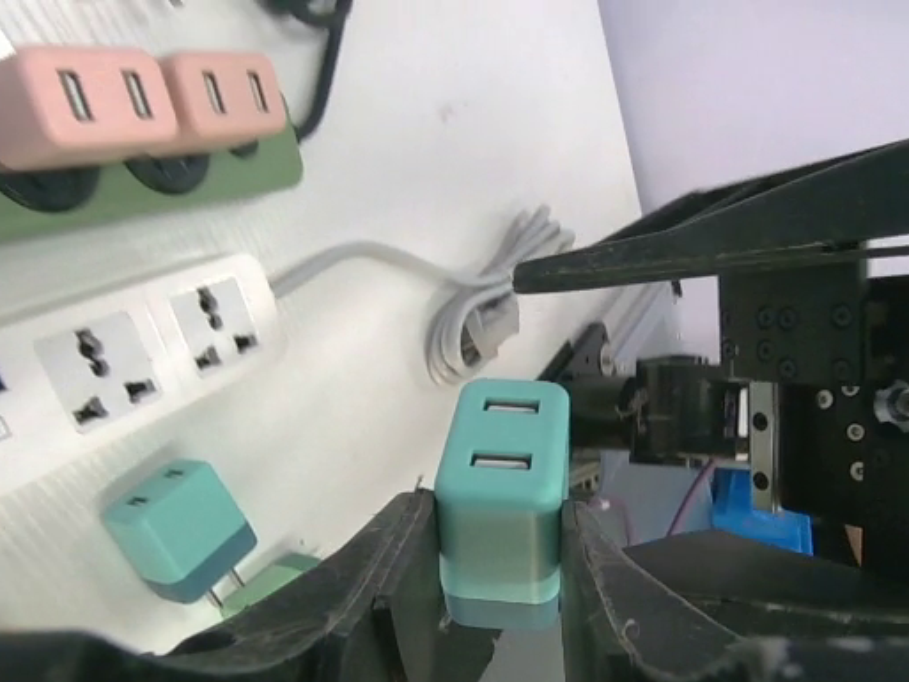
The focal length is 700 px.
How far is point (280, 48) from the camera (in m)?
0.331
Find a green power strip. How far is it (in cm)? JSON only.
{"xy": [73, 199], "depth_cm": 22.9}
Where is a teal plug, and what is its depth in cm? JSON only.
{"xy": [179, 527], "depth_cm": 27.0}
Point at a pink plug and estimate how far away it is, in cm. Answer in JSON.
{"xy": [48, 107], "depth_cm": 18.1}
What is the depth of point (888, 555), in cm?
19.0
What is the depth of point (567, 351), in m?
0.592
